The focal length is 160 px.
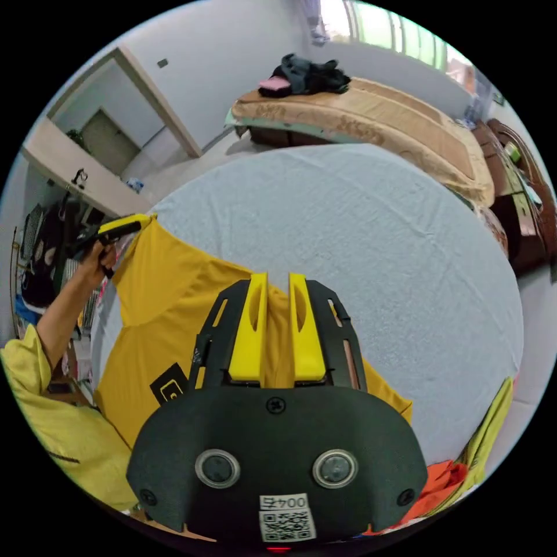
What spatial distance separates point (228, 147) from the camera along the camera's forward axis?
58.71 inches

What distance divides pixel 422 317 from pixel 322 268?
13.7 cm

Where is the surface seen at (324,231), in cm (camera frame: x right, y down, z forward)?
(5.9, -6.8, 20.0)

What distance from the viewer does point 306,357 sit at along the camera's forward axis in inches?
2.61

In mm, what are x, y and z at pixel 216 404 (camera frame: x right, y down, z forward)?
(-21, 41, 43)

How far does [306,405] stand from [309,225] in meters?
0.20

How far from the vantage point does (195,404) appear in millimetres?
42

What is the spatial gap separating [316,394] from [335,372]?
0.02m

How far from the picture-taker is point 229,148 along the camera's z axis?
1.48 metres

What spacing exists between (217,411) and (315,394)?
34 millimetres

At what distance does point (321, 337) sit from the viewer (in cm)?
7.4

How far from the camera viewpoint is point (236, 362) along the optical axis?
2.52 inches

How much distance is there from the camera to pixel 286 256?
196 millimetres

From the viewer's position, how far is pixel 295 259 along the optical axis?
193 mm

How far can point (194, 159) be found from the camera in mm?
1587

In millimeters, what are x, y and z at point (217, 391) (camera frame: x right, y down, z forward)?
(-22, 38, 47)

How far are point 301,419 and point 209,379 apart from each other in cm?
4.0
